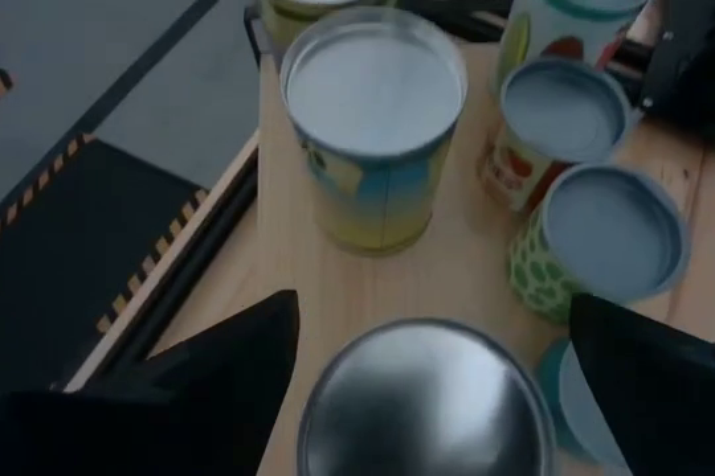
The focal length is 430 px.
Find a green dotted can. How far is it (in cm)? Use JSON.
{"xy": [601, 243], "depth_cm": 18.5}
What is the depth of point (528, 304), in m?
0.221
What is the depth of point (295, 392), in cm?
20.5
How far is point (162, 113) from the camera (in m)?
1.452
